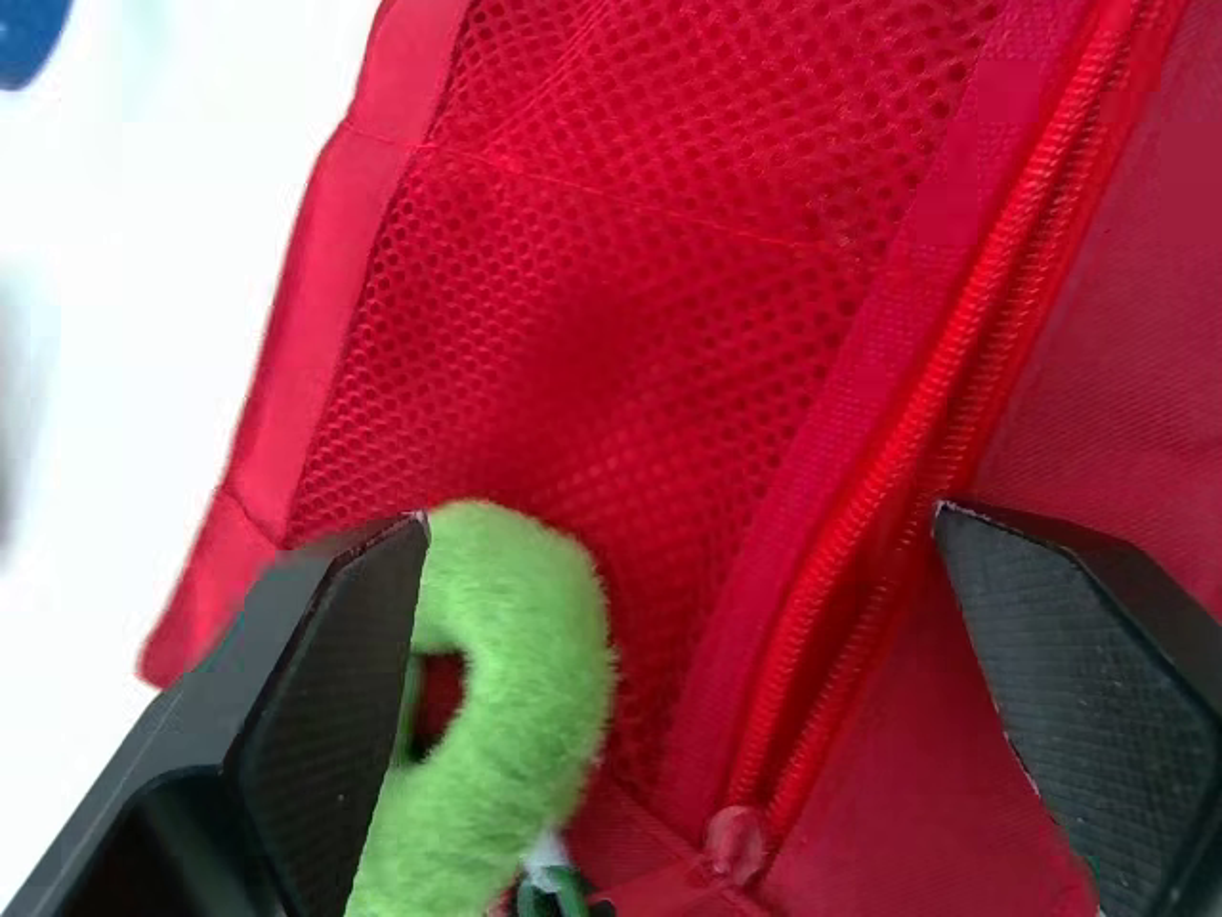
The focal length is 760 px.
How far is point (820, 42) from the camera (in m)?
0.107
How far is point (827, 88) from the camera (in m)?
0.107
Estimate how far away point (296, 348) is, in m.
0.166
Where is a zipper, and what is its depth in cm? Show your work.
Position in the image: (871, 545)
Edge pixels: (910, 386), (992, 426)
Span in the image = sqrt((992 - 910)^2 + (426 - 386)^2) = 91 px
Physical span ≈ 1.2 cm
Distance = focal length * physical span / span in the image = 760 * 1.2 / 91 = 10.0 cm
